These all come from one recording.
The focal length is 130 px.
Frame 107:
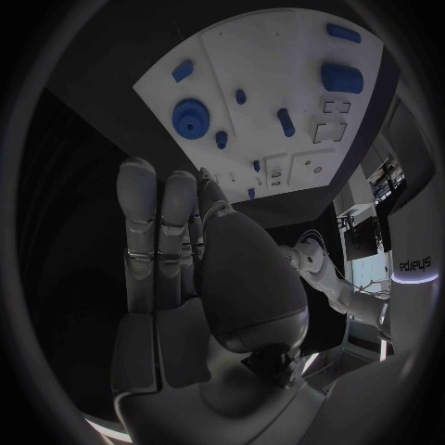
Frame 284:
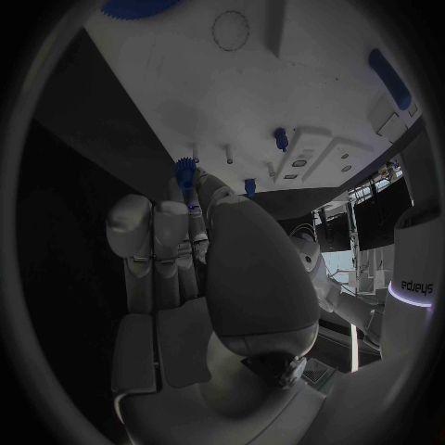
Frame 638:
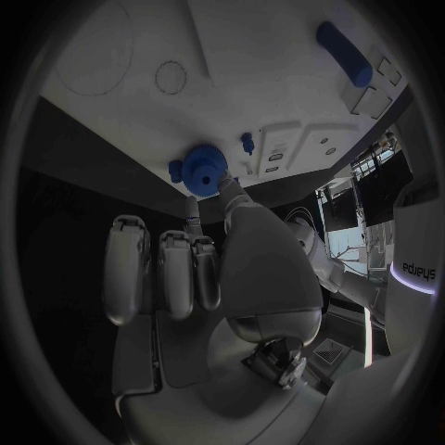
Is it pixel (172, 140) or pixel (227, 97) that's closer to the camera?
Pixel (227, 97).
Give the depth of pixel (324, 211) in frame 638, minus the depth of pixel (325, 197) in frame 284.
100.2 centimetres.
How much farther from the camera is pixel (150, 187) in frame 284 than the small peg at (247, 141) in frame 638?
8.5 centimetres.
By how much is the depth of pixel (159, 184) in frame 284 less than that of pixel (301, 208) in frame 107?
27.4 centimetres.
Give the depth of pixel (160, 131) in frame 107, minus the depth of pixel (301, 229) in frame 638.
-10.2 centimetres.
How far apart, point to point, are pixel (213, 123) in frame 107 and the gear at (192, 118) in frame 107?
About 4.5 centimetres.
